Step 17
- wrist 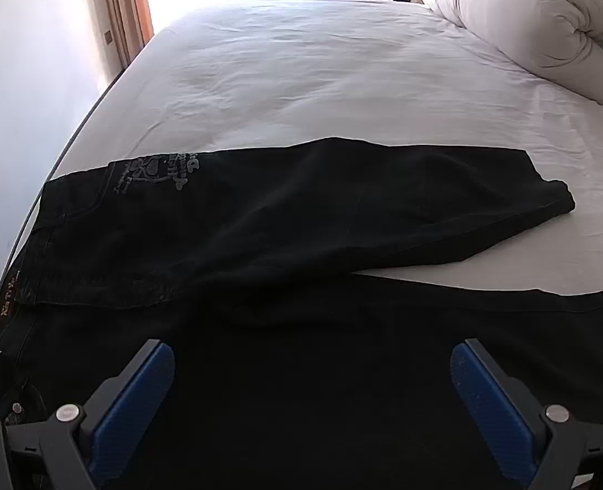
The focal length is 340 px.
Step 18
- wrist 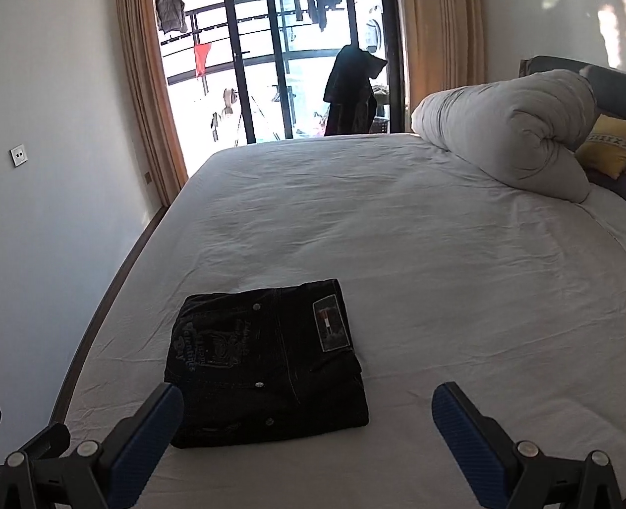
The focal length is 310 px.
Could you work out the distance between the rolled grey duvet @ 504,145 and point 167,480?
They're about 123.1 cm apart.
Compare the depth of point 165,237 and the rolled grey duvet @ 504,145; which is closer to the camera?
Pretty sure it's point 165,237.
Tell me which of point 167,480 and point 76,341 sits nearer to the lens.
Point 167,480 sits closer.
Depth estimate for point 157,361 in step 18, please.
It's roughly 40.3 cm from the lens.
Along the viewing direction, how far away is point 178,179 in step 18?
About 226.7 cm.
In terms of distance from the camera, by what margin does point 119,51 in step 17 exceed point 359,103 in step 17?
121.2 cm, approximately.
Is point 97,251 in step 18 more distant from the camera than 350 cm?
no
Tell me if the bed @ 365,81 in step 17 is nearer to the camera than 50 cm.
no
